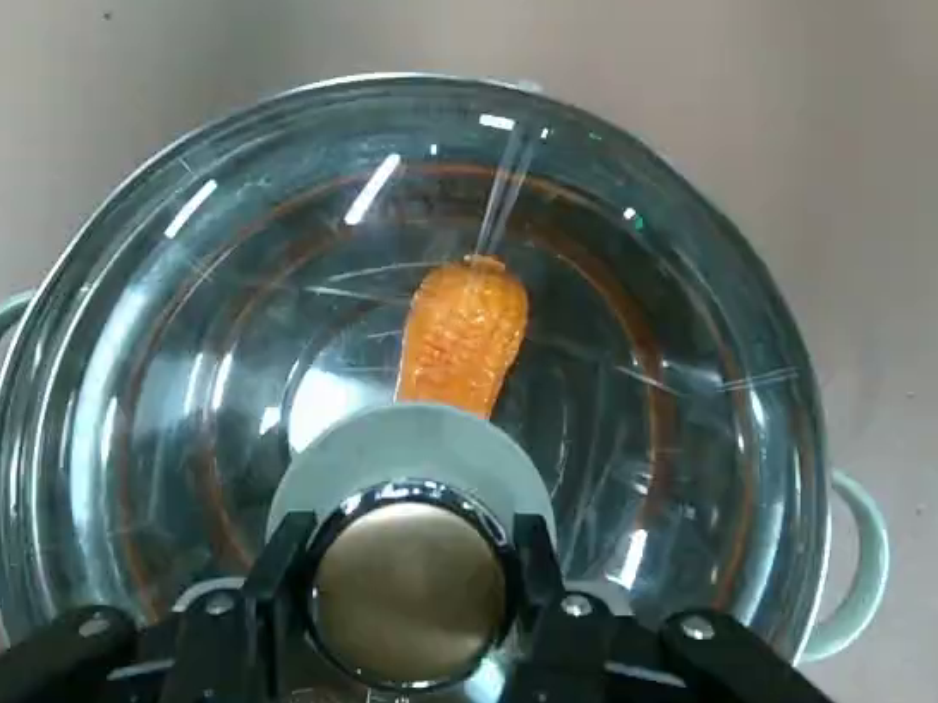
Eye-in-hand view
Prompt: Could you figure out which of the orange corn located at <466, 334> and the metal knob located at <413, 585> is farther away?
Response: the orange corn

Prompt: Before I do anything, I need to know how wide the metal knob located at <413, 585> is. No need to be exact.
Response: 4 cm

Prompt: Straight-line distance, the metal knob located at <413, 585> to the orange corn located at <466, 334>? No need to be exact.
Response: 12 cm

